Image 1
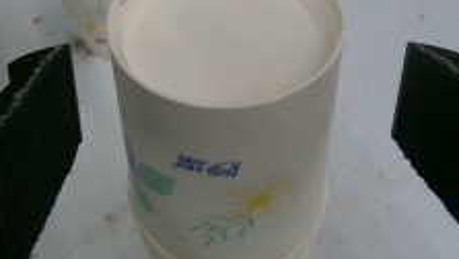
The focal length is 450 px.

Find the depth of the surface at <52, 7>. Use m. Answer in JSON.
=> {"answer_m": 0.359}
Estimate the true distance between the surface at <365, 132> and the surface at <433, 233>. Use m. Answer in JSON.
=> {"answer_m": 0.070}
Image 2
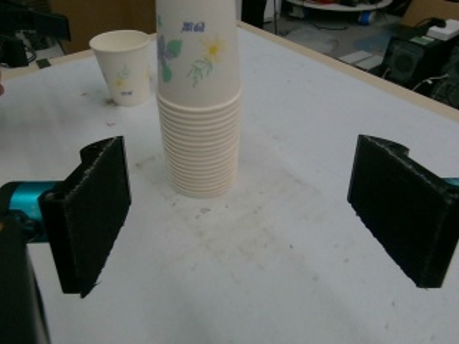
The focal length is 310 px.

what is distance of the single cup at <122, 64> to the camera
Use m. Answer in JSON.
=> {"answer_m": 0.376}
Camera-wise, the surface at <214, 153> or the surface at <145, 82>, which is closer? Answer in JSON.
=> {"answer": "surface at <214, 153>"}
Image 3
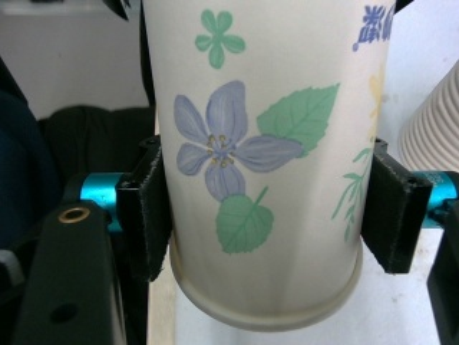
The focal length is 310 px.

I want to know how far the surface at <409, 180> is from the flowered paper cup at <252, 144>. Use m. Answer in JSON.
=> {"answer_m": 0.044}
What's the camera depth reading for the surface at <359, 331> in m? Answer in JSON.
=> {"answer_m": 0.164}
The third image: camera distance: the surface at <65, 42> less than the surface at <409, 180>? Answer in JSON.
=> {"answer": false}
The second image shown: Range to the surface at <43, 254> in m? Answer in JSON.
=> {"answer_m": 0.250}
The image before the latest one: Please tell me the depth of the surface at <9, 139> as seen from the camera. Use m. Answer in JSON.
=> {"answer_m": 0.361}
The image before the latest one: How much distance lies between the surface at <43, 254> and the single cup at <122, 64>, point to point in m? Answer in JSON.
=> {"answer_m": 0.237}
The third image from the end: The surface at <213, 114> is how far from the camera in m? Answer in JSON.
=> {"answer_m": 0.089}
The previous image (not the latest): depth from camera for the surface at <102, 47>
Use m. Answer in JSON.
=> {"answer_m": 0.395}
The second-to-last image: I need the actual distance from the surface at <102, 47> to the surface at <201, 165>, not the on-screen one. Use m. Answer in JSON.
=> {"answer_m": 0.242}
